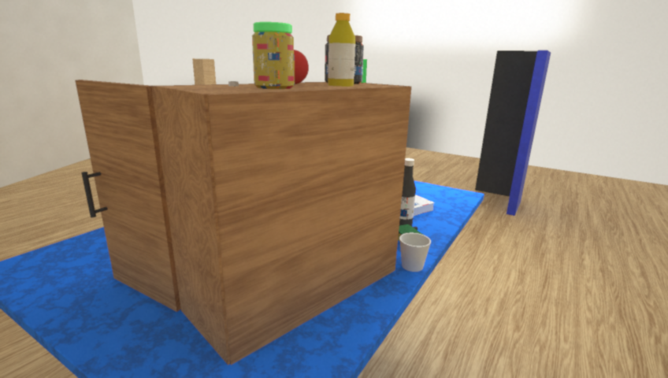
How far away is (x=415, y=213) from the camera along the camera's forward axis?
1.322 meters

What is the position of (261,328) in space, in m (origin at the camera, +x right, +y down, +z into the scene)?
(-0.134, 0.260, 0.683)

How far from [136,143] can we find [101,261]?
18.32 inches

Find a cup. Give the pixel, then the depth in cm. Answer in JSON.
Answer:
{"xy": [413, 253], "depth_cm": 93.5}

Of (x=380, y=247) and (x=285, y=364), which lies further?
(x=380, y=247)

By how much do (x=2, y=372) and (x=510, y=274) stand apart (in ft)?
8.581

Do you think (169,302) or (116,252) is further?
(116,252)

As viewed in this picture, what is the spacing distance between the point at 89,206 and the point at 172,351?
14.22 inches

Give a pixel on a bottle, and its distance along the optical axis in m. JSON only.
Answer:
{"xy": [341, 52], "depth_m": 0.732}

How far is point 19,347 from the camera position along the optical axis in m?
1.640

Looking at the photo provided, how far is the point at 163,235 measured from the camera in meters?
0.729

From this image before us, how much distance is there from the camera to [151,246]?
763 mm

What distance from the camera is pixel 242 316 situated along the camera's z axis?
0.642 m

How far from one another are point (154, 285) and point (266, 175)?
0.417 m

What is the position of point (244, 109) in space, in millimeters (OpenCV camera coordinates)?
(-132, -118, 544)

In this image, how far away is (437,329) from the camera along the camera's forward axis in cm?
182.1

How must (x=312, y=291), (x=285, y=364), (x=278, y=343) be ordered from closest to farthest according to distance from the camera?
(x=285, y=364)
(x=278, y=343)
(x=312, y=291)

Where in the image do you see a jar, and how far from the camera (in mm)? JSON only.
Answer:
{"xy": [272, 55], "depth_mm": 606}

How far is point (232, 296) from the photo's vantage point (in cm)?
61.7

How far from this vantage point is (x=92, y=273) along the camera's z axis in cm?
91.6
